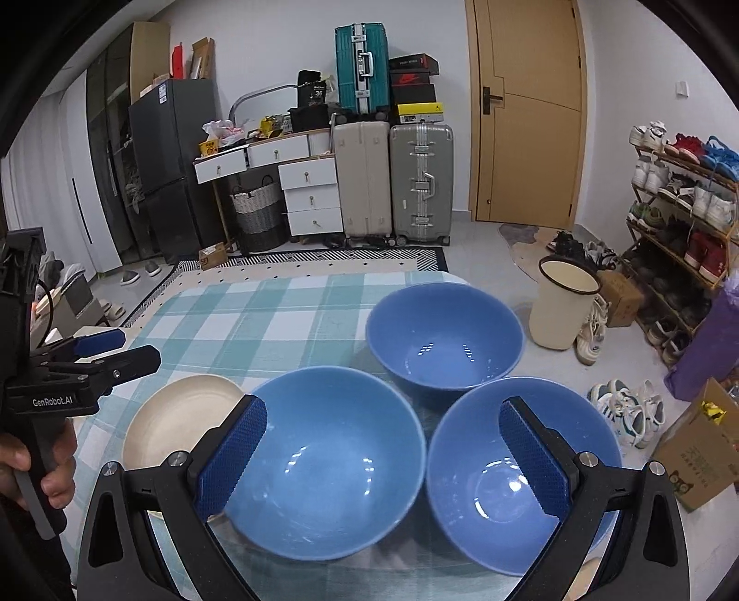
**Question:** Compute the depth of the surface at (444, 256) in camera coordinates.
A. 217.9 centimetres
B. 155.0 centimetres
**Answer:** B. 155.0 centimetres

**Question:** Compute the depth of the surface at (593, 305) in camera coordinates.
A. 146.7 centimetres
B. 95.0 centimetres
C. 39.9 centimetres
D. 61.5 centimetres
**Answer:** B. 95.0 centimetres

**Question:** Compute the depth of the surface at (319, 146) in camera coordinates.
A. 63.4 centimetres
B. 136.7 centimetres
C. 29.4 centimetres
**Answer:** B. 136.7 centimetres

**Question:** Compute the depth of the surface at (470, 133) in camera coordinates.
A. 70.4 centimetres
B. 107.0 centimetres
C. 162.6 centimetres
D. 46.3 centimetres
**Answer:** C. 162.6 centimetres

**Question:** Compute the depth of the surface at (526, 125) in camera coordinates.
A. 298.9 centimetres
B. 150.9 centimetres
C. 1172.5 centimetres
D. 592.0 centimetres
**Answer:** B. 150.9 centimetres

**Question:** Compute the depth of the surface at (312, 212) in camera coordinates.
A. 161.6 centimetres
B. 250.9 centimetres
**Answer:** A. 161.6 centimetres

